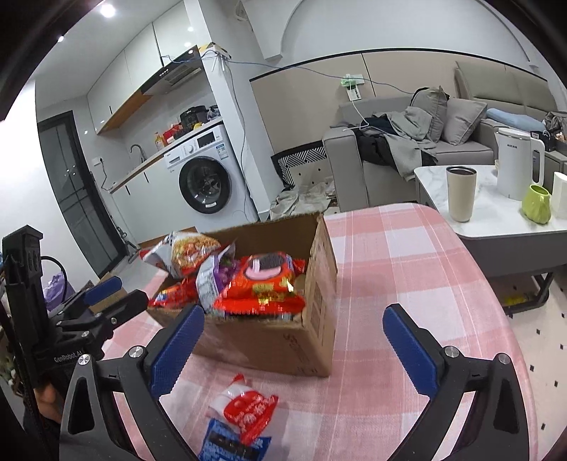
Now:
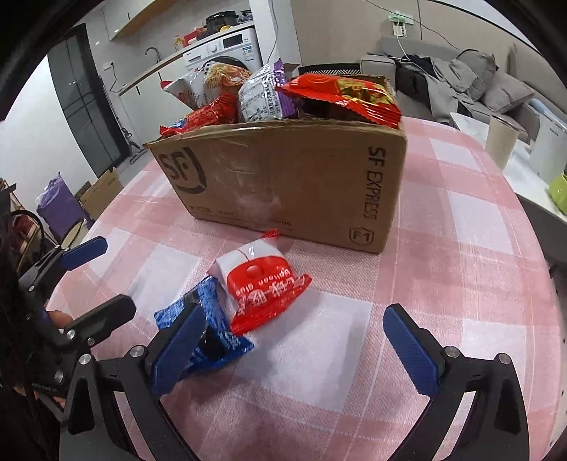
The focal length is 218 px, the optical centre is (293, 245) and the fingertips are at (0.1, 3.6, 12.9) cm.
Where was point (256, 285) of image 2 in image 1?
[245, 411]
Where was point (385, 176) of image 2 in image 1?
[302, 345]
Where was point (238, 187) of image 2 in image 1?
[214, 344]
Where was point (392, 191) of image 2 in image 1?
[312, 350]
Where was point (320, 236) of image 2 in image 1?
[280, 370]
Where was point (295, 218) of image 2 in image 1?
[259, 362]
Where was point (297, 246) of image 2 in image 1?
[267, 377]
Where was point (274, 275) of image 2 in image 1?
[254, 402]
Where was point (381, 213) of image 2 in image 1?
[312, 360]
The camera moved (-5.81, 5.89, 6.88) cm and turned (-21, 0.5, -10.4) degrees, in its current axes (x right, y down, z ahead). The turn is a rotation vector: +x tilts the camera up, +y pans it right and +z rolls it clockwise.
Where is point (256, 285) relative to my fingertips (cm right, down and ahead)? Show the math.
In image 1: (245, 411)
Lens distortion: too large to triangulate
Depth by eye ≈ 14.2 cm
Right of the camera = (x − centre x) × depth / focal length = (256 − 293) × 14.2 / 218 = -2.4 cm
Down from the camera = (y − centre y) × depth / focal length = (285 − 245) × 14.2 / 218 = 2.6 cm
From the fingertips = (right, down, depth) − fingertips = (-2.4, 2.6, 14.2) − (0.1, 3.6, 12.9) = (-2.5, -1.0, 1.3) cm
If I closed now, would that point be between the fingertips? maybe
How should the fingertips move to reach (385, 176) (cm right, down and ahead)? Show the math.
In image 1: (302, 345)
Lens distortion: too large to triangulate
Depth by eye ≈ 11.7 cm
Right of the camera ≈ 5.5 cm
Down from the camera ≈ -4.1 cm
From the fingertips = (right, down, depth) − fingertips = (5.5, -4.1, 11.7) − (0.1, 3.6, 12.9) = (5.4, -7.7, -1.2) cm
If I closed now, would that point be between the fingertips? no
